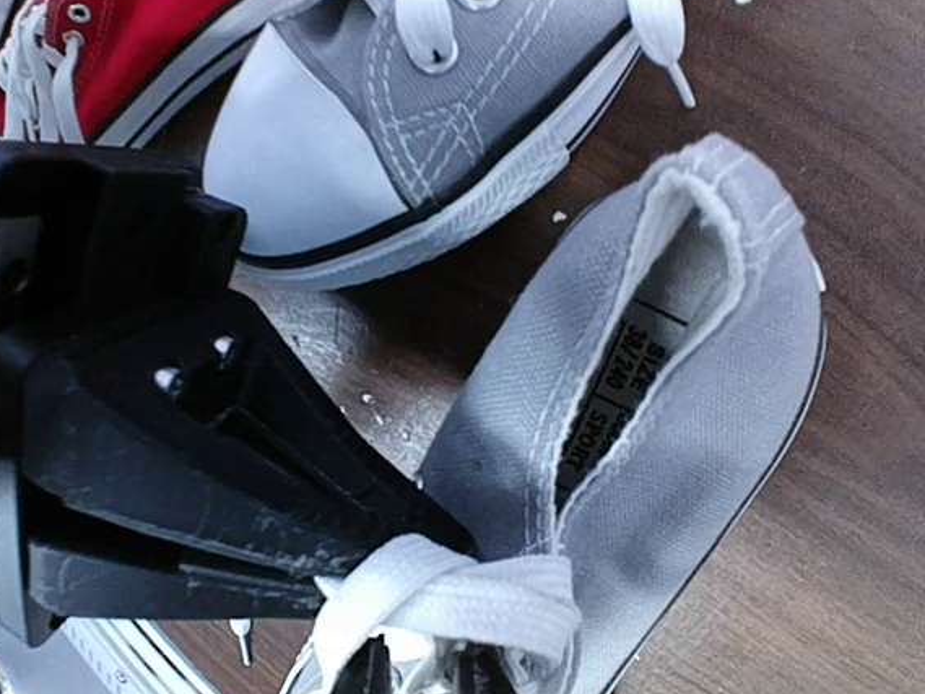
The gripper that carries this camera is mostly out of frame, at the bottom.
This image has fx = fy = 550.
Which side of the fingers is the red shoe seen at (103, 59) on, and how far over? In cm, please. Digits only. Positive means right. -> -11.8
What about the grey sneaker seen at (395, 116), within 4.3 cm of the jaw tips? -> no
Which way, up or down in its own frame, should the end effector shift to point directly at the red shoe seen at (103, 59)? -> up
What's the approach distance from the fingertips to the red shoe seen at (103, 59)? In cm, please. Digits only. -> 13.1
